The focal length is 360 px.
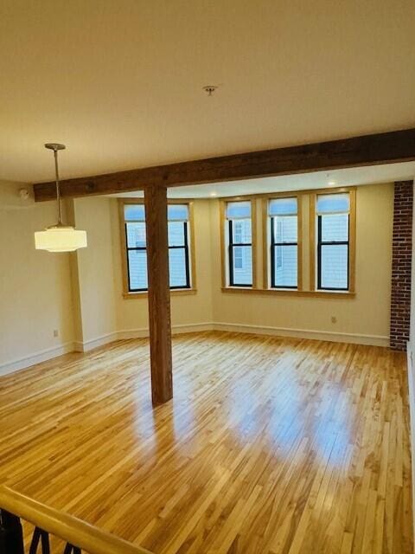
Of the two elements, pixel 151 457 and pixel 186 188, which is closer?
pixel 151 457

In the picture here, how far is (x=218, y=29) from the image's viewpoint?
1355 mm

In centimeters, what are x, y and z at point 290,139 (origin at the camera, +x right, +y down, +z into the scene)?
(68, -113, 298)

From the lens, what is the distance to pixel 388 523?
2.29 m

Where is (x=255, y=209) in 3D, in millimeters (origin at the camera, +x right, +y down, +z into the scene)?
(882, -1248, 6656)

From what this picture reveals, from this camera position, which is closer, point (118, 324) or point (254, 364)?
point (254, 364)

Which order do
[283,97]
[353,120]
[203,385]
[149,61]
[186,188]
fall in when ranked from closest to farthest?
[149,61], [283,97], [353,120], [203,385], [186,188]

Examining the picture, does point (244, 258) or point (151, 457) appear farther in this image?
point (244, 258)

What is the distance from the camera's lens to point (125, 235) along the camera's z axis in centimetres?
655

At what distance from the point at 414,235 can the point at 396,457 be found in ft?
9.13

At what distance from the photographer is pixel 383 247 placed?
5.80 metres

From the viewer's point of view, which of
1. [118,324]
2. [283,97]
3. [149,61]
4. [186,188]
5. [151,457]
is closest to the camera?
[149,61]

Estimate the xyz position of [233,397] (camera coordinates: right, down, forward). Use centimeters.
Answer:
(30, 139, 417)

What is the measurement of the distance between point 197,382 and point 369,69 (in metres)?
3.86

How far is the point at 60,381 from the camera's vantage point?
4.78 m

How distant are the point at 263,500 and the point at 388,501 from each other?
0.85 m

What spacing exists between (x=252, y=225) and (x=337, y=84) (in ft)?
15.8

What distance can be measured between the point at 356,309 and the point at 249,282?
1982 millimetres

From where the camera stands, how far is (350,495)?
2531mm

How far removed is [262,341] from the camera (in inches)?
255

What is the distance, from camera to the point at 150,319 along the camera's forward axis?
414 centimetres

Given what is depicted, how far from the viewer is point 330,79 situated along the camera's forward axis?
72.1 inches

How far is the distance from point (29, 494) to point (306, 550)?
6.34 feet
